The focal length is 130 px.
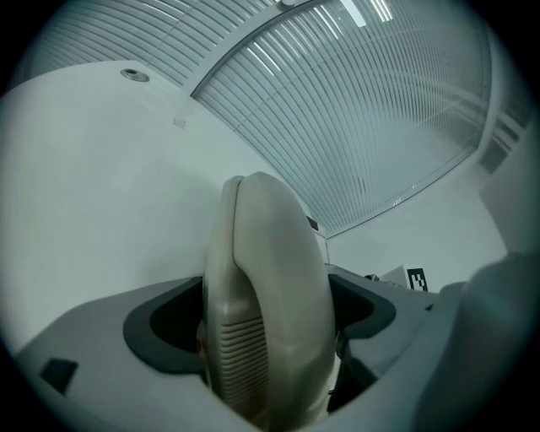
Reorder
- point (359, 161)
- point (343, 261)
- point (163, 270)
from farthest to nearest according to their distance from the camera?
point (343, 261)
point (359, 161)
point (163, 270)

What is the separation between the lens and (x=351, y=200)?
0.623 m

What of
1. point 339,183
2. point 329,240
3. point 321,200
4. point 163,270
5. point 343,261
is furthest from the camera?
point 329,240

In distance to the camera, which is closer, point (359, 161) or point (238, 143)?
point (238, 143)

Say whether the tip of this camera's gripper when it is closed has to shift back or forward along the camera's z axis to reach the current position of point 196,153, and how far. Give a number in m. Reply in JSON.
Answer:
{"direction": "forward", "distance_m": 0.052}

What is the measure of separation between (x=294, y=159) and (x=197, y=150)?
1.130 ft

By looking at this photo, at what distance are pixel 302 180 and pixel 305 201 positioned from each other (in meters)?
0.127

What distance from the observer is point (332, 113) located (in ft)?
1.001

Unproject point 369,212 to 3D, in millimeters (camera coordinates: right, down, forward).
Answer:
(669, -24, 730)

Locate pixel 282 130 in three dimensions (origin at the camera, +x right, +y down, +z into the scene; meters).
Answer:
(0.036, -0.264, 0.349)

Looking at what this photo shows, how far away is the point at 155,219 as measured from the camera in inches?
3.32

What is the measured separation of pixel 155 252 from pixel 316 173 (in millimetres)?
529

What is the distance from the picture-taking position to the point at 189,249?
9.9 centimetres

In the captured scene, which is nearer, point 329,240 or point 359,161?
point 359,161

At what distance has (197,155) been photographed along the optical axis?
0.163 metres

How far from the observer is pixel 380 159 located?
42.7cm

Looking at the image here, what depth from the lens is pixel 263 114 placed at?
30.8 centimetres

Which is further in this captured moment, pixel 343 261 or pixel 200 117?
pixel 343 261

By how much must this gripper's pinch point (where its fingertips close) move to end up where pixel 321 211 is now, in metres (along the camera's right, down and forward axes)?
(0.277, -0.078, 0.568)

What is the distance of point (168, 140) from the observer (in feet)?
0.413

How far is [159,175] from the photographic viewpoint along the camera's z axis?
10.2cm

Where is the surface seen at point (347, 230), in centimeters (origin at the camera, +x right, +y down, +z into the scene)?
(55.3, 10.8, 83.5)

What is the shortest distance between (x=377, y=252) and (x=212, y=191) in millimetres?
949

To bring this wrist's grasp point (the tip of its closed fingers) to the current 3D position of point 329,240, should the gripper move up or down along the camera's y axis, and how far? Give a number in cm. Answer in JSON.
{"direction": "down", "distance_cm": 13.1}

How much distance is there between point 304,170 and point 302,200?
0.160m

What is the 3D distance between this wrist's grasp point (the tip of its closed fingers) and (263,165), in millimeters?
345

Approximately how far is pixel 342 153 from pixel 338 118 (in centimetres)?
13.2
